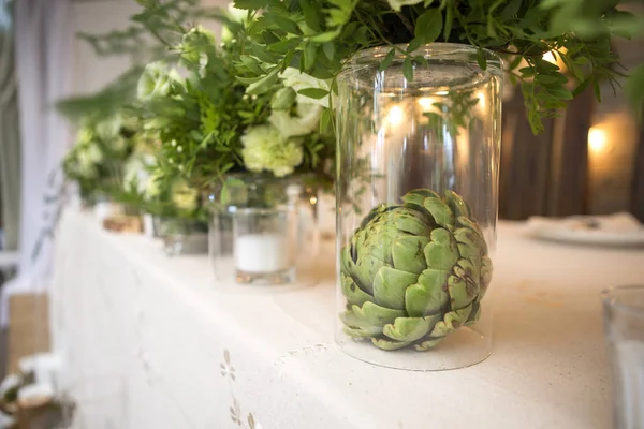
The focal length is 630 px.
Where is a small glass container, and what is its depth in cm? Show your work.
Position in the image: (263, 231)
Opposite edges: (230, 177), (296, 283)
Span in pixels = sqrt((296 - 230)^2 + (283 - 177)^2) = 125 px
True span ≈ 11.7 cm
Depth = focal length * true span / span in pixels = 630 * 11.7 / 125 = 59.0 cm
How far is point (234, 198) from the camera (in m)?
0.581
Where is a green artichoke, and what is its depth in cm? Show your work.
Position in the image: (413, 272)
Opposite edges: (366, 337), (465, 202)
Span in pixels = sqrt((465 - 366)^2 + (337 - 202)^2) = 167 px
True span ≈ 10.2 cm
Depth = focal length * true span / span in pixels = 630 * 10.2 / 167 = 38.5 cm
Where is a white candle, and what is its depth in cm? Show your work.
Position in the image: (261, 253)
Opposite edges: (235, 252), (287, 253)
Span in pixels = sqrt((287 - 235)^2 + (253 - 252)^2) = 52 px
True span ≈ 4.8 cm
Depth = focal length * true span / span in pixels = 630 * 4.8 / 52 = 58.2 cm
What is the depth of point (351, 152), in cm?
42.6
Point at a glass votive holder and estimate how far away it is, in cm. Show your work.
Position in the image: (263, 246)
Opposite edges: (260, 208), (266, 283)
Span in pixels = sqrt((266 - 260)^2 + (283 - 208)^2) = 75 px
True span ≈ 7.0 cm
Depth = focal length * true span / span in pixels = 630 * 7.0 / 75 = 58.8 cm
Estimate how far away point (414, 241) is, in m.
0.377
